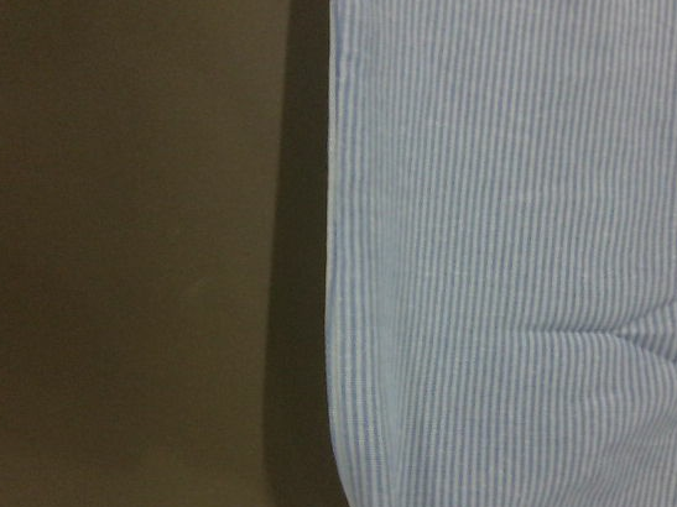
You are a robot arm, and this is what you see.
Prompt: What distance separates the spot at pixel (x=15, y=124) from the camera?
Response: About 15.5 cm

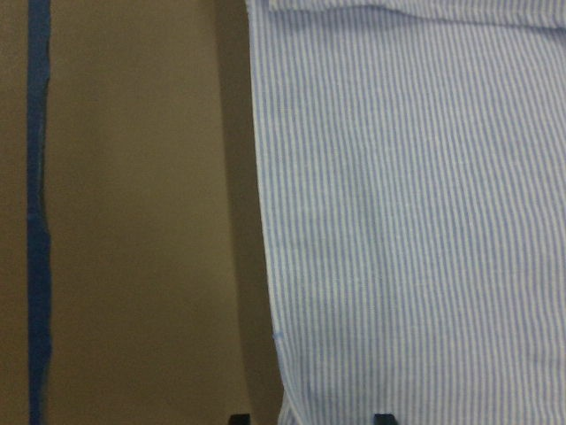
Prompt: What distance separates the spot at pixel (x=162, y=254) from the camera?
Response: About 17.0 cm

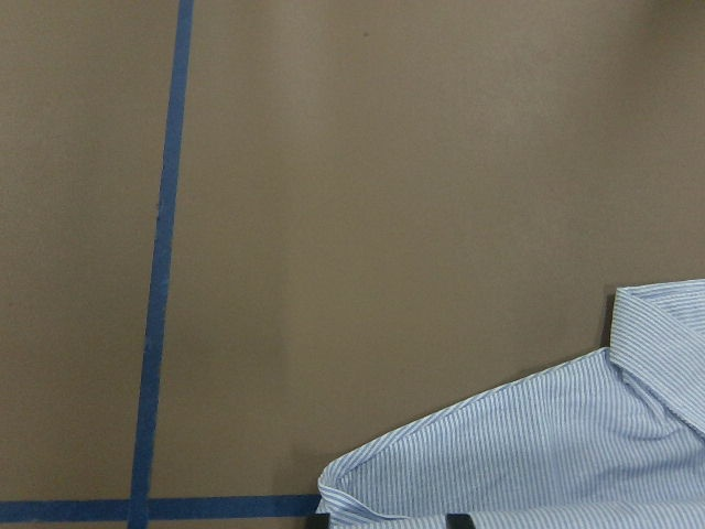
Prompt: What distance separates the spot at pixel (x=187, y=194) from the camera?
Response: About 29.7 cm

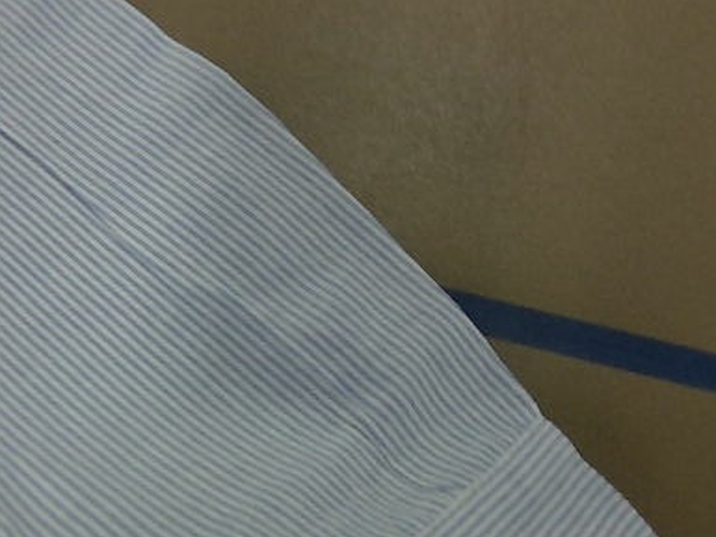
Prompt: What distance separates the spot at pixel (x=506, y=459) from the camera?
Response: About 19.2 cm

